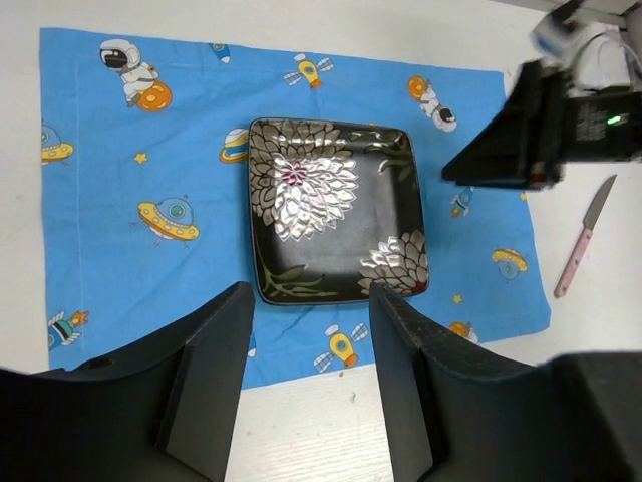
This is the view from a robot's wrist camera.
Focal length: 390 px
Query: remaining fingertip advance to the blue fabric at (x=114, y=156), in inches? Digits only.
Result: 9
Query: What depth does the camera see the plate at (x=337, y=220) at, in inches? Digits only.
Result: 17
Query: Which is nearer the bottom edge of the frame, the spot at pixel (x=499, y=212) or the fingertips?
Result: the fingertips
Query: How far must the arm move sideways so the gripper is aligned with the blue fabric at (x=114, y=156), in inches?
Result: 7 to the left
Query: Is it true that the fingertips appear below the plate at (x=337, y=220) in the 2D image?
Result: yes
